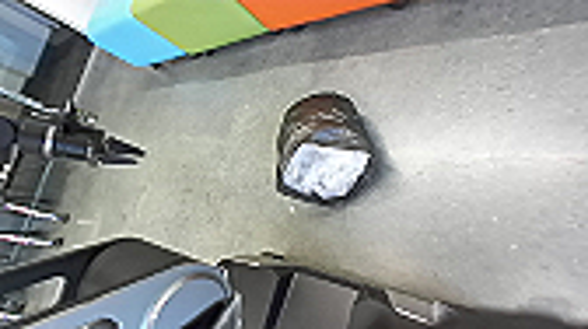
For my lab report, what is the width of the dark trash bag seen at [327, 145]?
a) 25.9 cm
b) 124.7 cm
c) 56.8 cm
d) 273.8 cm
a
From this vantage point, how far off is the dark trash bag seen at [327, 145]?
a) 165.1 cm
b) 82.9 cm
b
